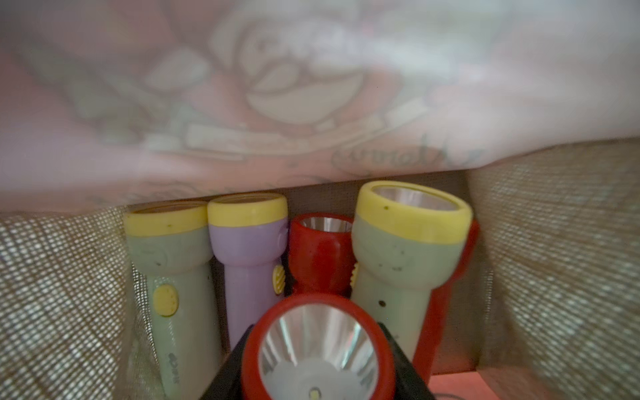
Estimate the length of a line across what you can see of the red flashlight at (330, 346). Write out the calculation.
Actual size ≈ 4.5 cm
Edges: (245, 346), (389, 346)
Apparent size = 389 − 245 = 144 px
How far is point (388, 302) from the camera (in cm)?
9.7
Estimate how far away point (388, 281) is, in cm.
9.4
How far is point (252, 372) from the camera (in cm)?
6.2
